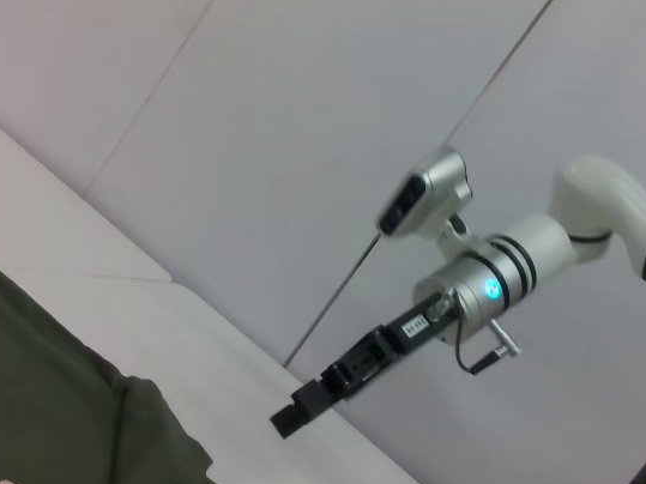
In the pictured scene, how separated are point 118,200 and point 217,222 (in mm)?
154

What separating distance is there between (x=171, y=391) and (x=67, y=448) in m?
0.18

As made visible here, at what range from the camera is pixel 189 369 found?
704 mm

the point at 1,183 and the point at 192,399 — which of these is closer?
the point at 192,399

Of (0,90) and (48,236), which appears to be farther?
(0,90)

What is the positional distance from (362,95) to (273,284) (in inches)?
10.30

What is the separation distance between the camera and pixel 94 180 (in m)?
1.01

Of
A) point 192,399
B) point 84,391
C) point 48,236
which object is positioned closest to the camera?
point 84,391

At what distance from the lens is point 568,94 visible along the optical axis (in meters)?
0.83

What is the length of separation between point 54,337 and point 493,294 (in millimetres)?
344

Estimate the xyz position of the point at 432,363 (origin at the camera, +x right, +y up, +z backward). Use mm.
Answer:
(128, -143, -861)

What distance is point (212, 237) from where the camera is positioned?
0.95 m

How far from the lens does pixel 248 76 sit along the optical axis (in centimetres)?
95.3

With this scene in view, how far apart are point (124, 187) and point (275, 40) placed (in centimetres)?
28.7

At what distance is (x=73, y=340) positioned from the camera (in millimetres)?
579

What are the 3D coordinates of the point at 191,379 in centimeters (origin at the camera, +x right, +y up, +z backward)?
(-12.4, -12.9, -68.5)

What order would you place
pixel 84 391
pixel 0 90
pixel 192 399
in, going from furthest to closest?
pixel 0 90 → pixel 192 399 → pixel 84 391

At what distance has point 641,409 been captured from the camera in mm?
794

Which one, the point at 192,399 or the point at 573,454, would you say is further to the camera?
the point at 573,454

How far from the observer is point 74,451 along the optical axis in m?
0.45

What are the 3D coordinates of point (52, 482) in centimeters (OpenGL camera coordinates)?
(-15.3, -13.6, -41.3)

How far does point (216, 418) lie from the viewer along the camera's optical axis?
25.18 inches

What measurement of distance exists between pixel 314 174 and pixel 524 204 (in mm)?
255
